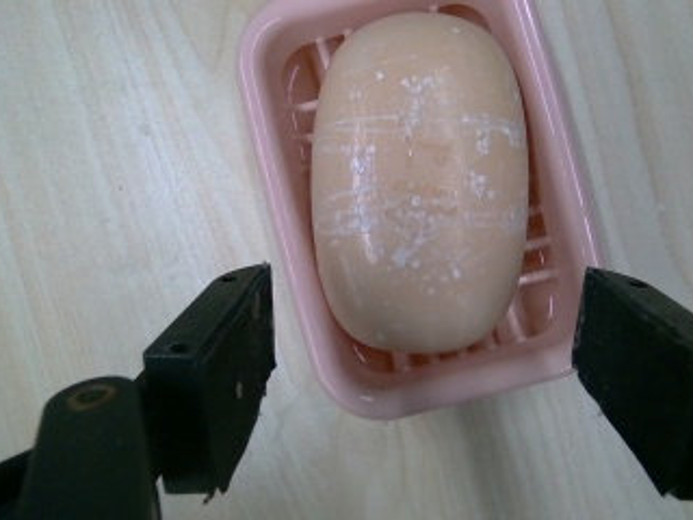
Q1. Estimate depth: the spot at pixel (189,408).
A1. 2.7 inches

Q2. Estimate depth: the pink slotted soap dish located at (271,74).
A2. 5.1 inches

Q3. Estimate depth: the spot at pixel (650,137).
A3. 5.9 inches

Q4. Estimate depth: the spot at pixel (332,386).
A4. 5.1 inches

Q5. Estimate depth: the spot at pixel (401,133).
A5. 4.5 inches

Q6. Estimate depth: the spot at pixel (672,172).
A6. 5.9 inches

